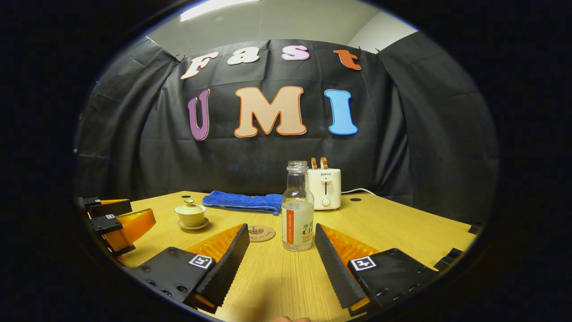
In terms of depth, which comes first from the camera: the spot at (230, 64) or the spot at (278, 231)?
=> spot at (278, 231)
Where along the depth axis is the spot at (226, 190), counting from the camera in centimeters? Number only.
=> 76.1
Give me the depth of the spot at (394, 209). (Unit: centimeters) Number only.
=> 42.0
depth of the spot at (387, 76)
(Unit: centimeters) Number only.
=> 67.4
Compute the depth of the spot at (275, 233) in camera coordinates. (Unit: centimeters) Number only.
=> 34.2
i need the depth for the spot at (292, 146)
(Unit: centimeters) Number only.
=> 73.6
